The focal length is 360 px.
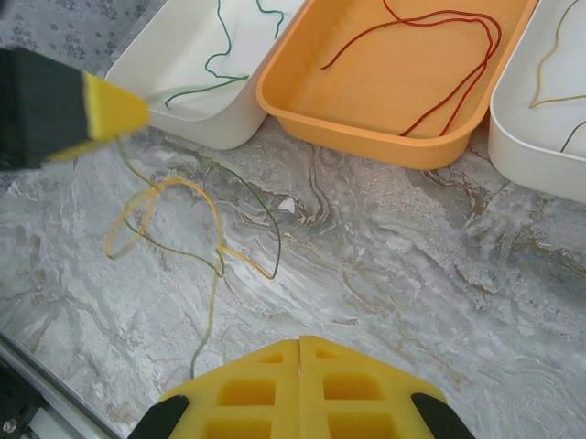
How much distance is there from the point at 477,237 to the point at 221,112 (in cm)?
29.9

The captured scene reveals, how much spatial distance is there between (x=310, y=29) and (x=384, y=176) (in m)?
0.220

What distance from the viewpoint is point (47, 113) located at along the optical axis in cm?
18.4

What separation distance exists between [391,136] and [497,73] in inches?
4.33

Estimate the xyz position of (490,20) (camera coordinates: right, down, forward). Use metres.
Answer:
(0.235, -0.240, 0.424)

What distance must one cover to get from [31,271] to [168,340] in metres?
0.276

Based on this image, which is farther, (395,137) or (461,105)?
(461,105)

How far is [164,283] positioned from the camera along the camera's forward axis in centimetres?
42.4

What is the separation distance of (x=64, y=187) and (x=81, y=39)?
0.349 m

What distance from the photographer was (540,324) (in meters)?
0.287

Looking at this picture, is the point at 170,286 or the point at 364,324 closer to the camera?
the point at 364,324

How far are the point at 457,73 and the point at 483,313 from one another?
0.892 feet

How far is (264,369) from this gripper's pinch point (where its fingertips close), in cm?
2.2

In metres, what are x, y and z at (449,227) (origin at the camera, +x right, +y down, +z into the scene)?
(0.150, 0.007, 0.345)

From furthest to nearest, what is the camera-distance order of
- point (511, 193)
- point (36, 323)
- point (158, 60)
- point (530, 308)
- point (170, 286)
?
1. point (158, 60)
2. point (36, 323)
3. point (170, 286)
4. point (511, 193)
5. point (530, 308)

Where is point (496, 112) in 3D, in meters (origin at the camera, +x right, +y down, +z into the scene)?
(0.182, -0.097, 0.319)

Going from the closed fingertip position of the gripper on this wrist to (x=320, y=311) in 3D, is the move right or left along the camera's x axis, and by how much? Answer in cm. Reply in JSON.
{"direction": "right", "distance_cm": 2.4}

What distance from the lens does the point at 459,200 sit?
35.2 centimetres

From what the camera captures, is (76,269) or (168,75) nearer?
(76,269)

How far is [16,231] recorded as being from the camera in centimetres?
56.0

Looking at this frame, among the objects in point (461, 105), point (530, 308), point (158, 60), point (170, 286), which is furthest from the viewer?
point (158, 60)

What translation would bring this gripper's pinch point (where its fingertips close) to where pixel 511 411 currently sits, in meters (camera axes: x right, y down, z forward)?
(0.164, 0.110, 0.176)

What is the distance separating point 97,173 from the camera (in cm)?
55.6

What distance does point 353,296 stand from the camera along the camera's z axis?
13.61 inches

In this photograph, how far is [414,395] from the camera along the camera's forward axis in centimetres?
6.2

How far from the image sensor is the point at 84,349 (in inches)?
16.58

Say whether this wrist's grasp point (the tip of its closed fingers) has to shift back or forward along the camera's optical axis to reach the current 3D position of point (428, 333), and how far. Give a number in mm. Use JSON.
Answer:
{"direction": "forward", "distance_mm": 218}
